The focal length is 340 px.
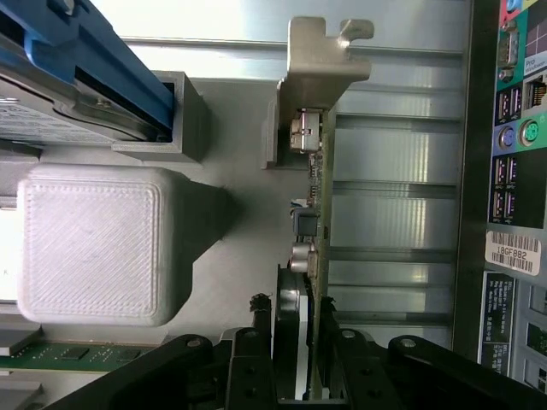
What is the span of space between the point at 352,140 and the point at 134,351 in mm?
176

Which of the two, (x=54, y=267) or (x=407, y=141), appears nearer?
(x=54, y=267)

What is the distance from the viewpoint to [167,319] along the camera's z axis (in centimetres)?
6.0

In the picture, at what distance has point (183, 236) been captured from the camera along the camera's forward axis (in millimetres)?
63

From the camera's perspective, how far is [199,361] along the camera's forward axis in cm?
9.8

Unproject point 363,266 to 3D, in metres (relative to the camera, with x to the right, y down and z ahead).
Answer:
(0.055, 0.035, 0.205)

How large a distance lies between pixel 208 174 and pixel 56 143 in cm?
8.6

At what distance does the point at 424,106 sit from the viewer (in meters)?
0.199

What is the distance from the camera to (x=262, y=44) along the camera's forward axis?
0.198 metres

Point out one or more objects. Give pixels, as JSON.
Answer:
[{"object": "silver bracket", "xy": [320, 68]}, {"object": "gpu", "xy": [319, 213]}]

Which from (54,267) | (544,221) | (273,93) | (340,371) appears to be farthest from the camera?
(273,93)

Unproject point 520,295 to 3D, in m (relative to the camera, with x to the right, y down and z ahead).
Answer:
(0.140, 0.049, 0.188)

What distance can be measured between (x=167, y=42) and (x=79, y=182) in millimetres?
173

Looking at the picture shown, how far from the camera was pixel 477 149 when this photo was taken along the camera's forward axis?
185 mm

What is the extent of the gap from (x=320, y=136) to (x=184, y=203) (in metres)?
0.073

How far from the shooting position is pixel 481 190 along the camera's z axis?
18.6 centimetres

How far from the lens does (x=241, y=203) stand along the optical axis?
19.8 centimetres

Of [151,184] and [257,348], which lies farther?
[257,348]
